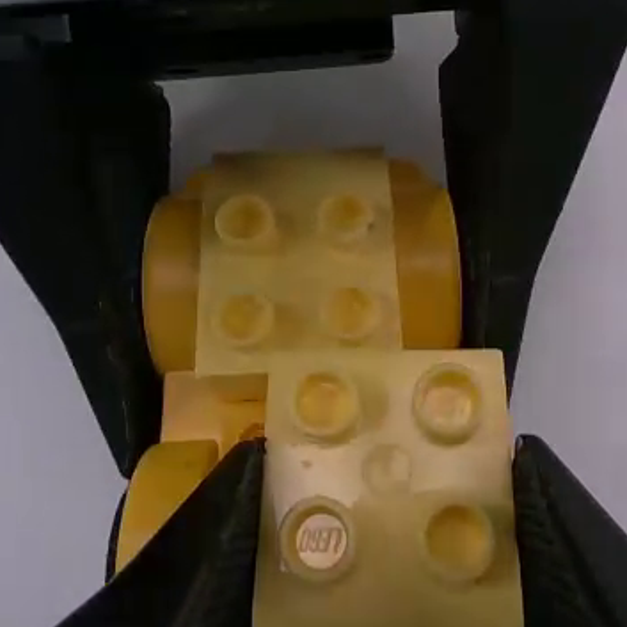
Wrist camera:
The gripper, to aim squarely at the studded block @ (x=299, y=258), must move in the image up.
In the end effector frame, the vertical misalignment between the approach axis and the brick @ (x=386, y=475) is 5 mm up.
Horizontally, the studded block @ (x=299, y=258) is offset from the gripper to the left.
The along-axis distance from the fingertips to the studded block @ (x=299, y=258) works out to 29 mm.
